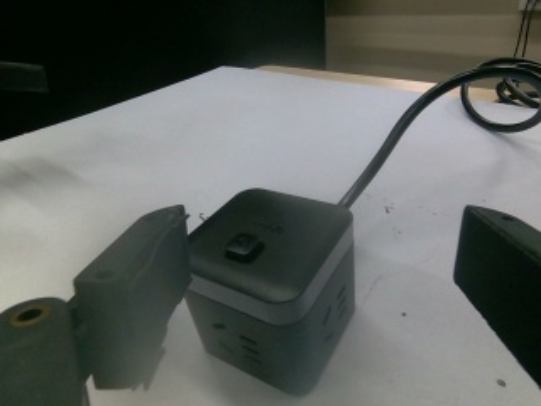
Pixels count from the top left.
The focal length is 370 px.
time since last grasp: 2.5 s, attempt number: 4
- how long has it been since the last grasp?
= 2.5 s
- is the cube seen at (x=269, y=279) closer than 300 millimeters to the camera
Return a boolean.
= true
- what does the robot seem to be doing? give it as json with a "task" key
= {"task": "reaching to grasp the dark power cube"}
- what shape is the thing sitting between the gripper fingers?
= it's a cube with rounded edges.
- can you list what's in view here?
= there's a dark cube-shaped power strip with a cord, two black gripper fingers and a white tabletop.
